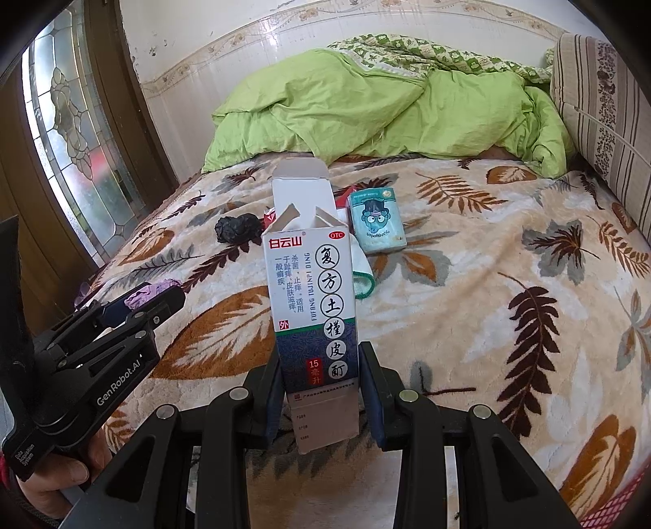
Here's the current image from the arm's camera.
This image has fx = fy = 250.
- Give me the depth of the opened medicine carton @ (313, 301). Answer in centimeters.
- 10.0 centimeters
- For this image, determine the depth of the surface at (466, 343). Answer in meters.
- 0.171 meters
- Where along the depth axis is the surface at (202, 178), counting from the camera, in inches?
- 27.2 inches
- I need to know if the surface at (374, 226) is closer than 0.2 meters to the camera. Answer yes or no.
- no
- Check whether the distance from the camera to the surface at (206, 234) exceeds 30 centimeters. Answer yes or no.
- yes
